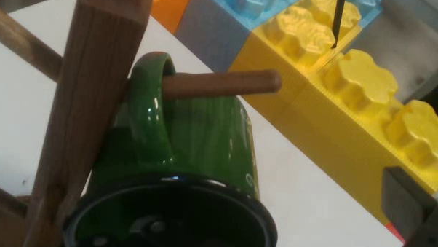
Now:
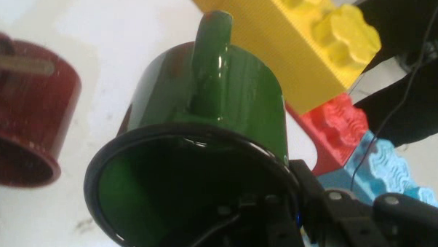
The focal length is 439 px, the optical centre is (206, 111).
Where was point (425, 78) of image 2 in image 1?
out of view
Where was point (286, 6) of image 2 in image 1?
[352, 109]
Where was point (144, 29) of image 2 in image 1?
hidden
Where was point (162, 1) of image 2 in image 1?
hidden
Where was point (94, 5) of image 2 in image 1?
hidden
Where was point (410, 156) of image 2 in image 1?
out of view
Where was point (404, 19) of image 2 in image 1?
out of view
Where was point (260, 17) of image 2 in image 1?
[325, 122]
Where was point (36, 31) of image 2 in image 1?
hidden
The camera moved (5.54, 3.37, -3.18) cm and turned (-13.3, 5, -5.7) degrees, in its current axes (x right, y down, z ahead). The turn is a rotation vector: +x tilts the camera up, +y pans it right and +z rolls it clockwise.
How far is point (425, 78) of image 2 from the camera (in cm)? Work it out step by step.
Match in image 1: out of view, so can't triangulate
Depth: about 102.5 cm
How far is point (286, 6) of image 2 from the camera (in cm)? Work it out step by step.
Match in image 1: (352, 109)
Lens distortion: small
Without the rotation = (352, 109) rotated by (13.3, -5, 5.7) degrees = (318, 19)
Disparity in x = 318 - 286 = 32 px
Pixels from centre = 318 - 206 = 112 px
Depth = (focal length * move right - pixels from centre * move ahead) / disparity = (439 * 5.54 - 112 * (-3.18)) / 32 = (2432.06 - (-356.16)) / 32 = 2788.22 / 32 = 87.1 cm
